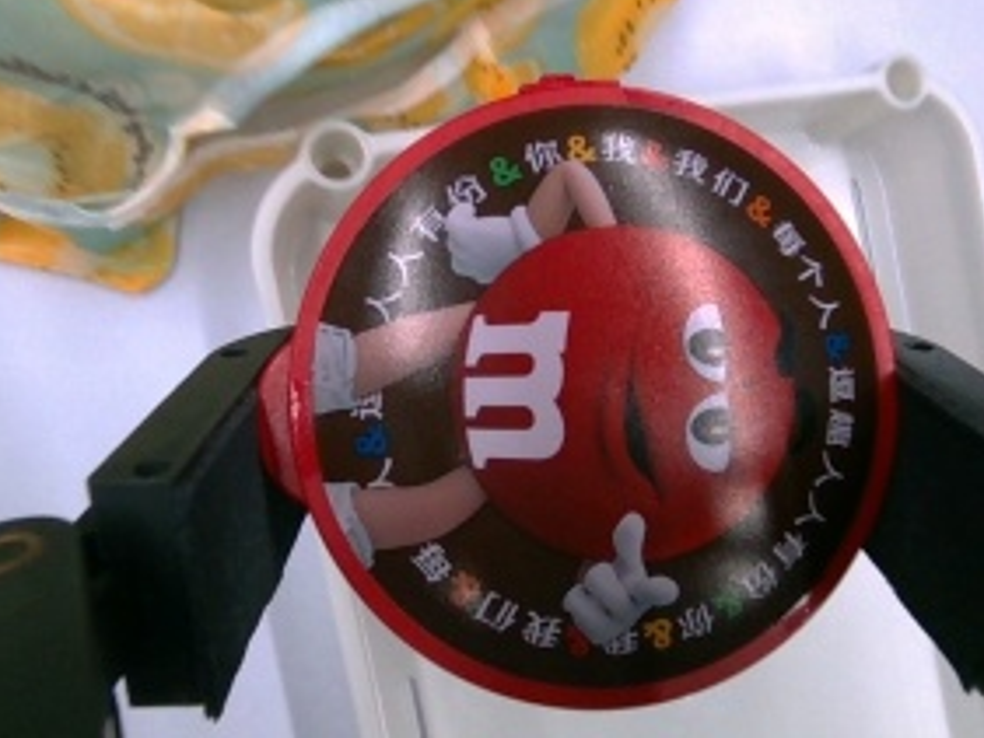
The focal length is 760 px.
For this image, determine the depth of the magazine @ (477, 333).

Not found

please estimate depth for the bag @ (110, 54)

~5.9 inches

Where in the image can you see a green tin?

No green tin visible

At which pixel can you see the tray, and how far away, in inches?

(936, 180), 9.2 inches

